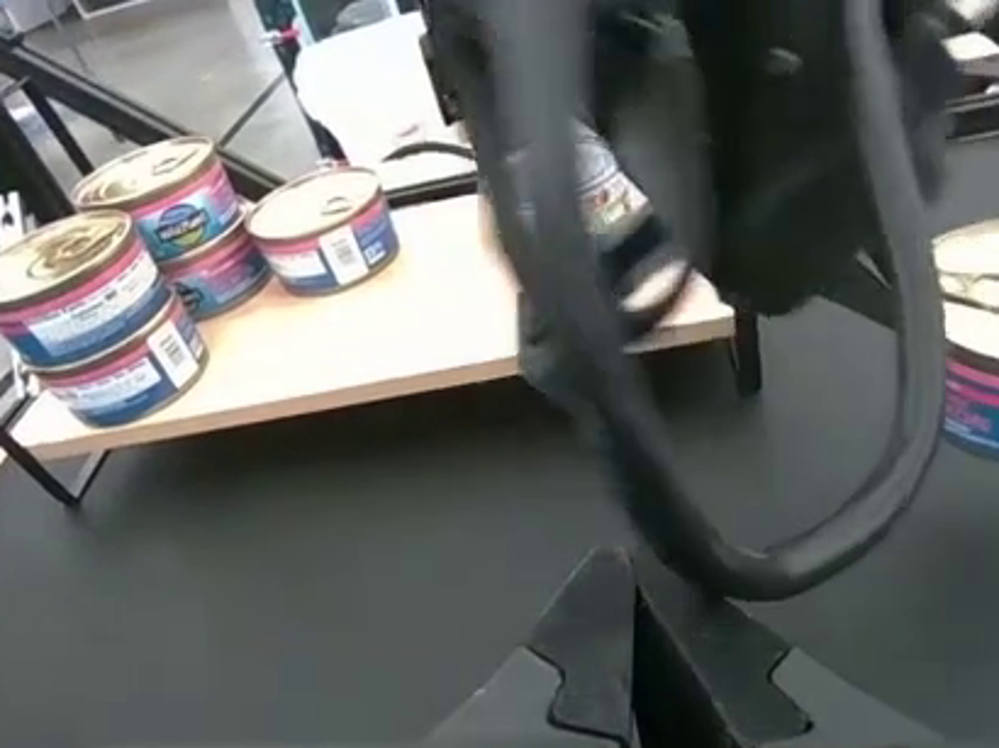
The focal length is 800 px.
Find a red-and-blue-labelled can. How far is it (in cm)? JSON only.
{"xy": [64, 291], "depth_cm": 36.6}
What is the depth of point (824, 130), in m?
0.14
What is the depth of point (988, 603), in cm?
28.4
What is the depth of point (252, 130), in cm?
340.8
